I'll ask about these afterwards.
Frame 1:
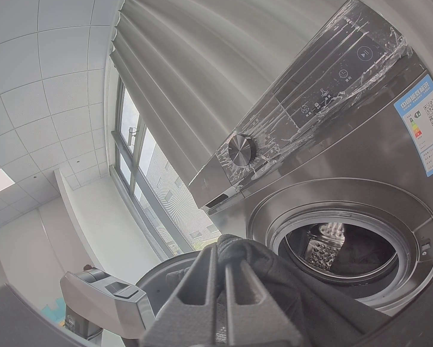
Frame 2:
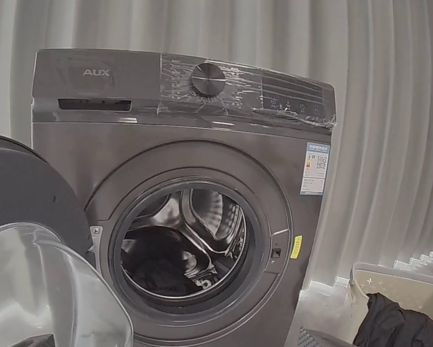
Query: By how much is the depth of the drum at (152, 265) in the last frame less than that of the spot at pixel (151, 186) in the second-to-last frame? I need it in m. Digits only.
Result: 1.88
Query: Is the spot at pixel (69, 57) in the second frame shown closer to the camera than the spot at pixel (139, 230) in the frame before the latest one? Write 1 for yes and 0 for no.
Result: 1
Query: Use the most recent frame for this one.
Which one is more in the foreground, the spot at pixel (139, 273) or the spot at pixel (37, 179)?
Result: spot at pixel (37, 179)
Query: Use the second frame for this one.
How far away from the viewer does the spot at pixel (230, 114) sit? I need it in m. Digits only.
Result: 0.47
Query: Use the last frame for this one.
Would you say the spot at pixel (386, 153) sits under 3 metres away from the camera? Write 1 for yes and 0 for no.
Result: 1
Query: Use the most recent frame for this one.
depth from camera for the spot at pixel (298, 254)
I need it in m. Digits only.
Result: 0.58
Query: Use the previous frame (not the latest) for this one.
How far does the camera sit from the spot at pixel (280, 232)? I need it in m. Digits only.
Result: 0.32
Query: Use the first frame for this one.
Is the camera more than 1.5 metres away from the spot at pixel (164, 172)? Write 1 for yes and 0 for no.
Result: 1
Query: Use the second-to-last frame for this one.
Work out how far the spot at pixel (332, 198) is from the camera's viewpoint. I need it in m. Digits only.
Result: 0.22
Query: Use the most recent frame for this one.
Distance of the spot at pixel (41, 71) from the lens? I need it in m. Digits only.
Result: 0.35
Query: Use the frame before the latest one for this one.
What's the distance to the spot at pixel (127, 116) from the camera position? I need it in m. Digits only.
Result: 2.18
